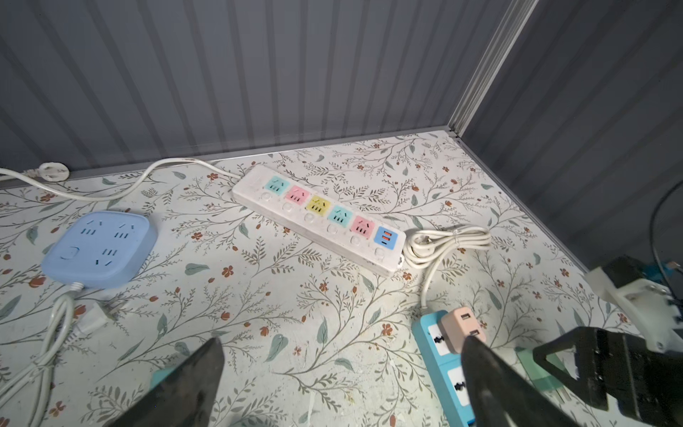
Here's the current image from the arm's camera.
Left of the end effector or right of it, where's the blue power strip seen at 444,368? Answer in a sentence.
To line up with the blue power strip seen at 444,368, the gripper must shift right.

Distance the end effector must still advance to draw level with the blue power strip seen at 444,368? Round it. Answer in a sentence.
Ignoring sideways offset, the blue power strip seen at 444,368 is ahead of the fingertips along the approach axis by 0.12 metres.

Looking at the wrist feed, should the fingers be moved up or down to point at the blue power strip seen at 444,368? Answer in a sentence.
In image space, the end effector points at the blue power strip seen at 444,368 after moving down.

